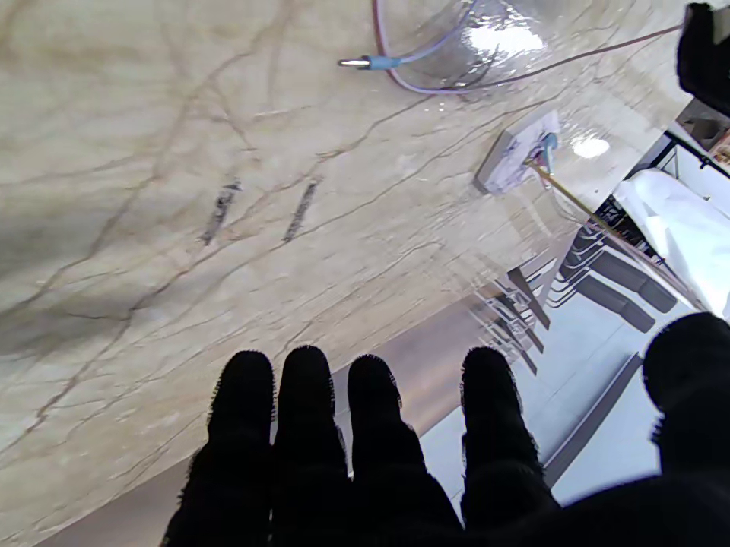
does the camera sit more than 0.4 meters from pixel 601,422 -> Yes
0.1 meters — is pixel 66,469 closer than that to the camera? -> No
What is the distance between the camera and pixel 385,249? No need to be exact. -> 0.37 meters
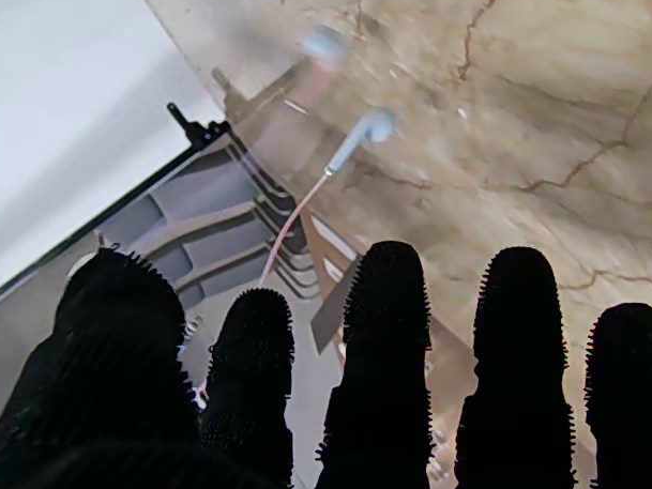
does the camera sit more than 0.61 meters from pixel 6,117 -> Yes
3 meters — is pixel 82,179 closer than that to the camera? -> Yes
What is the distance between the camera and pixel 342,31? No need to be exact. -> 0.31 meters
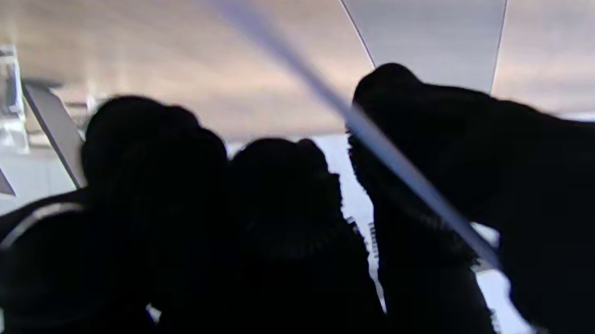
does the camera sit more than 0.7 meters from pixel 62,85 -> No
0.3 meters — is pixel 324,137 closer than that to the camera? -> No
What is the distance between the camera and pixel 484,59? No need to be exact. -> 0.47 meters
